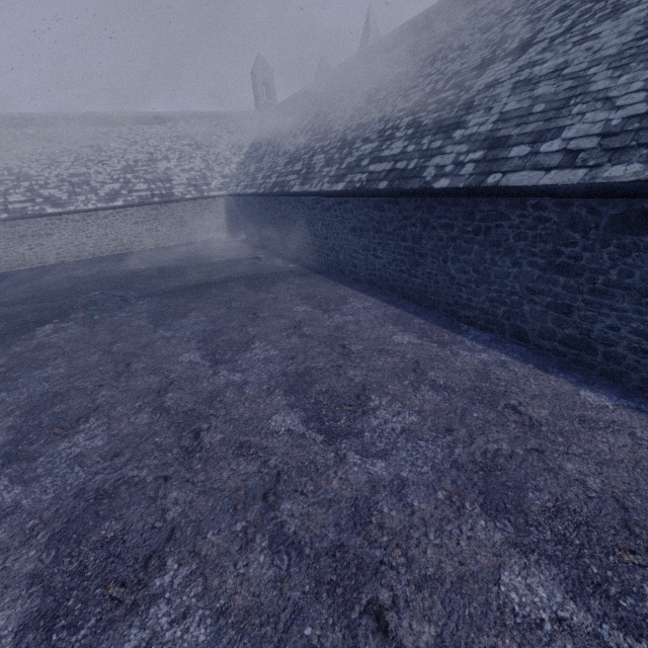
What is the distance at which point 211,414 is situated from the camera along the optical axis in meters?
5.26

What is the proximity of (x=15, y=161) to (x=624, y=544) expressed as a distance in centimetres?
3028

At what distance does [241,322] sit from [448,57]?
10138 mm

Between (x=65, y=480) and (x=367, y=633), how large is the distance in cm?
415

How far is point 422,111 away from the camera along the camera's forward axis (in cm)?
902

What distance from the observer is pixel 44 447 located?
4.92 meters

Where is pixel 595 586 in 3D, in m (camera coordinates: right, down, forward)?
(2.28, 2.21, 2.72)

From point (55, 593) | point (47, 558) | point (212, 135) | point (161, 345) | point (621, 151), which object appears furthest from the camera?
point (212, 135)

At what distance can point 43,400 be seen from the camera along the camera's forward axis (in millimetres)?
6102

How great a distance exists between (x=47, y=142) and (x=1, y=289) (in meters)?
12.7

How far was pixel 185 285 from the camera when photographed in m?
12.7

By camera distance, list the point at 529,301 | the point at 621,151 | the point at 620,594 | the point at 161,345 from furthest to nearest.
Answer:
the point at 161,345, the point at 529,301, the point at 621,151, the point at 620,594

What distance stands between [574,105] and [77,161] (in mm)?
26790

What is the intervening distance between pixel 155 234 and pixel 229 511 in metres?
22.7

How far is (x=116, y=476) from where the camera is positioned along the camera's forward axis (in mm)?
4273

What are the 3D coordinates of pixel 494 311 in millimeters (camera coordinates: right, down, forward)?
(3480, -258, 6609)

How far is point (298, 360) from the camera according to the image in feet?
21.5

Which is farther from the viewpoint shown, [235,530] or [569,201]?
[569,201]

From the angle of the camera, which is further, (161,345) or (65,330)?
(65,330)

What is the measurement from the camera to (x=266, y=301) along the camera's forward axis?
1006 cm

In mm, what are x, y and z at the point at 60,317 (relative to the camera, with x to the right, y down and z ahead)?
(-8516, -212, 10461)

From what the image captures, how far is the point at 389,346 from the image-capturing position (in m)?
6.75
